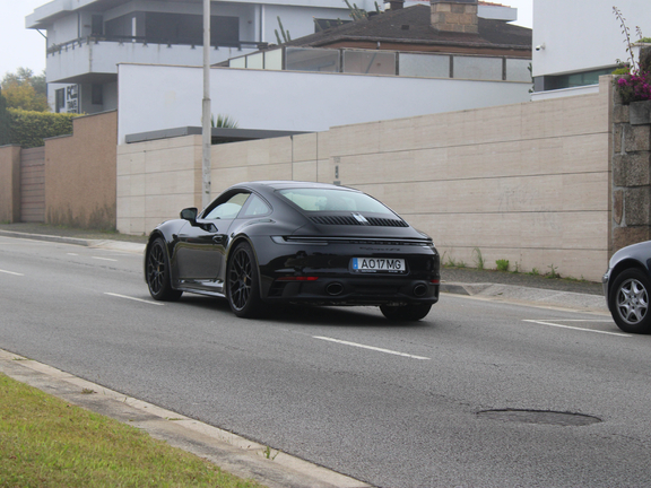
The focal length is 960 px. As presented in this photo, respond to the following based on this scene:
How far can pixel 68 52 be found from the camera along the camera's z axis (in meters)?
56.5

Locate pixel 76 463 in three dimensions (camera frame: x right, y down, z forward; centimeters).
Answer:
(-106, 93, 408)

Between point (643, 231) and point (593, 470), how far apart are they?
1116 centimetres

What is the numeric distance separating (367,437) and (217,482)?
145cm

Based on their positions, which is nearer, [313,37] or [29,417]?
[29,417]

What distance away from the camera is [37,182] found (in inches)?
1497

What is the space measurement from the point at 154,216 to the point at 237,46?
3079 cm

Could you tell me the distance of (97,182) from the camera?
33.0 m

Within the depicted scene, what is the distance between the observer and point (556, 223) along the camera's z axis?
1631 cm

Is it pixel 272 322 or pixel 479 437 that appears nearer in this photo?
pixel 479 437

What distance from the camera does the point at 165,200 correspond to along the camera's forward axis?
94.7 ft

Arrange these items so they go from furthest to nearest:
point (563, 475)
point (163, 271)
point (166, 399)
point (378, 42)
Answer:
point (378, 42), point (163, 271), point (166, 399), point (563, 475)

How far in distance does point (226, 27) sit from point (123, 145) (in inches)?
1175

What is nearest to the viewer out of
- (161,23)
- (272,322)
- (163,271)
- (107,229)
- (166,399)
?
(166,399)

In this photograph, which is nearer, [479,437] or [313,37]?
[479,437]

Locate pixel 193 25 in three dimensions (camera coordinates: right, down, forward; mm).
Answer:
(-7954, -13211, 58067)

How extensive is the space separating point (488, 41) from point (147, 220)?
806 inches

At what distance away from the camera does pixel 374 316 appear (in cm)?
1116

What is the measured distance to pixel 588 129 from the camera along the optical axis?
15.8m

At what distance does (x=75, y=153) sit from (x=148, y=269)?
77.1 ft

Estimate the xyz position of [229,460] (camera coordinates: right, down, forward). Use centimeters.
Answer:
(-47, 106, 472)

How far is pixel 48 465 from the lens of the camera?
3.99 meters

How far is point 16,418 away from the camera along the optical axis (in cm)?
494
